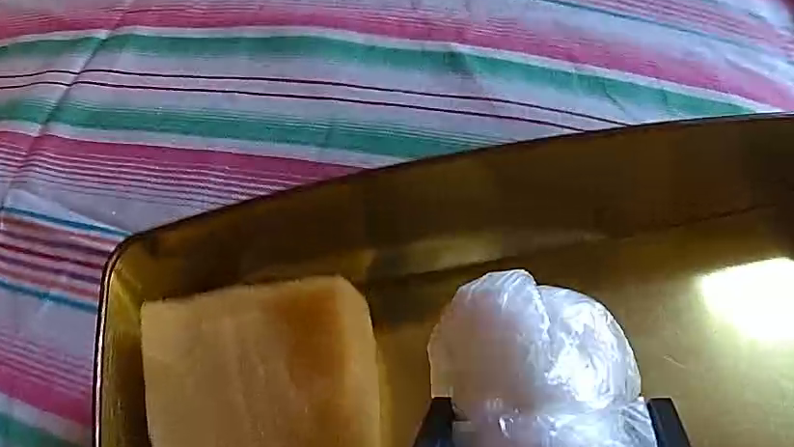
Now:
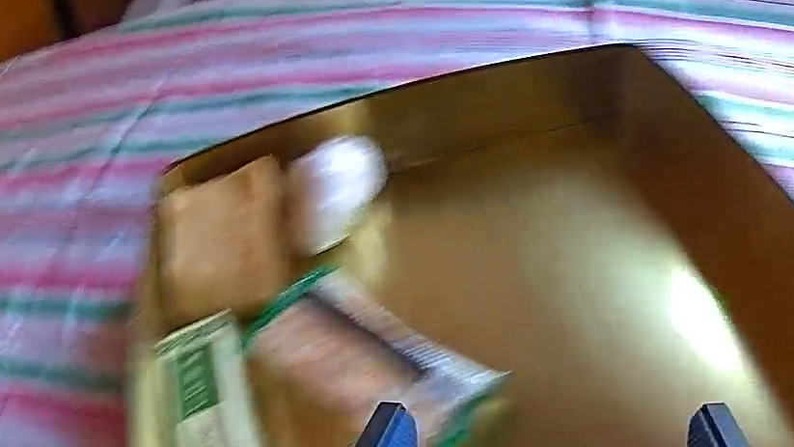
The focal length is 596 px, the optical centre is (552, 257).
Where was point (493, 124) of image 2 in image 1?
[708, 194]
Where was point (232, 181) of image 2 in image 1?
[251, 303]
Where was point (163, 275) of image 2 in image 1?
out of view
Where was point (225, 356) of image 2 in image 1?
out of view
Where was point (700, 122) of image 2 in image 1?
out of view
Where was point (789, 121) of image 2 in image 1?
out of view
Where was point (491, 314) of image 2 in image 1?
out of view
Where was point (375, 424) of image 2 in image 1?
on the gripper
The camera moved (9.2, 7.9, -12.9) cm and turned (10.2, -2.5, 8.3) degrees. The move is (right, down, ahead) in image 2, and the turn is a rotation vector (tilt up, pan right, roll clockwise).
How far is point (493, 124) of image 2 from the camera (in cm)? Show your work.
Same point in image 1: (708, 194)
Lens distortion: small
Corrected for the turn = (708, 194) rotated by (-10.2, 2.5, -8.3) degrees = (732, 276)
Shift in x = 732 − 493 = 239 px
Pixels from centre = 732 − 552 = 180 px
Depth = (focal length × move right − pixels from centre × move ahead) ÷ shift = (596 × 9.2 − 180 × (-12.9)) ÷ 239 = (5483.2 − (-2322)) ÷ 239 = 7805.2 ÷ 239 = 32.7 cm
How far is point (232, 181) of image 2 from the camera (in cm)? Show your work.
Same point in image 1: (251, 303)
Lens distortion: too large to triangulate
Depth ≈ 25.4 cm
